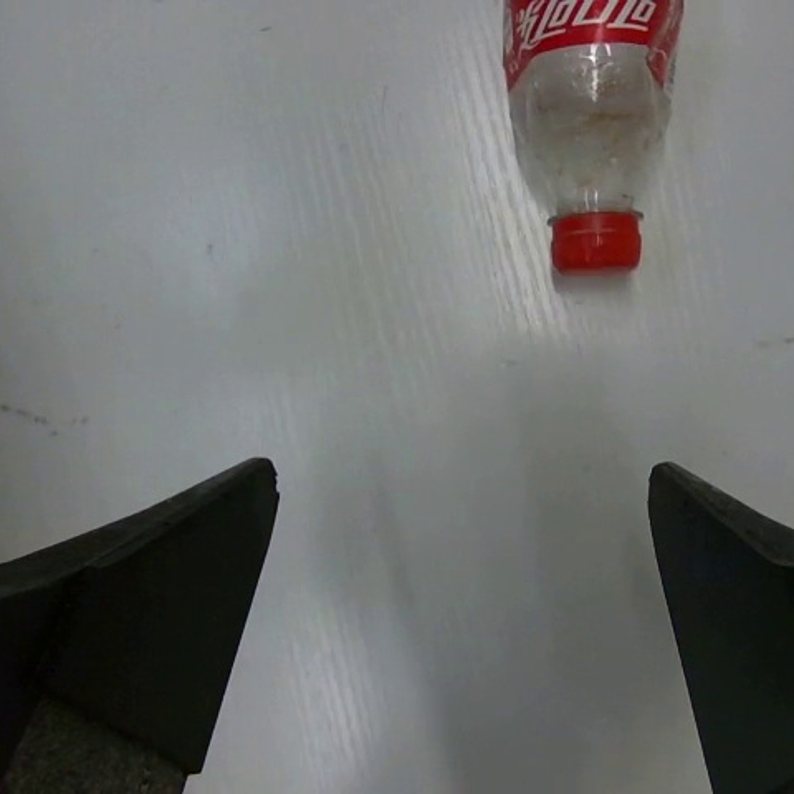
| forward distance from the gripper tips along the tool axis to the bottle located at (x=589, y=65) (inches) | 4.6 |
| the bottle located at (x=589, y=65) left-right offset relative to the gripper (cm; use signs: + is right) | 3.6 |
